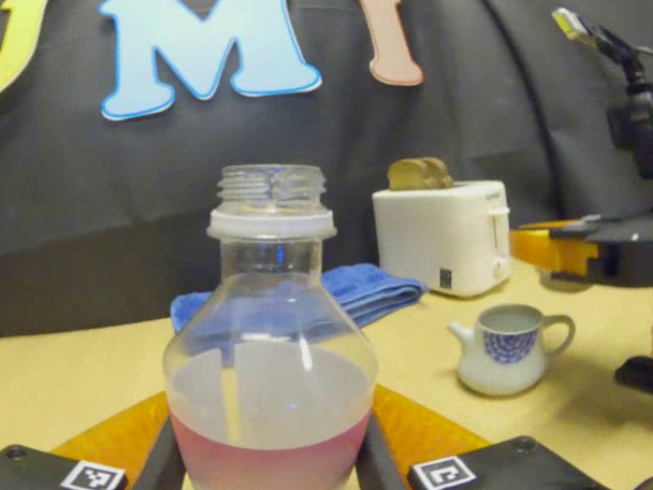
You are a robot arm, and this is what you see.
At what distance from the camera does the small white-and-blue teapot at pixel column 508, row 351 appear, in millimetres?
250 millimetres
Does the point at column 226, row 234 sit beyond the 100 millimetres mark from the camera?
no
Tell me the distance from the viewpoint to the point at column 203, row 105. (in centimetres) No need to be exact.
49 centimetres
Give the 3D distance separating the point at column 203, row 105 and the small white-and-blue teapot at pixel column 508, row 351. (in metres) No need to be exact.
0.56 metres
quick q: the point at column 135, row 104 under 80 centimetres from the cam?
yes
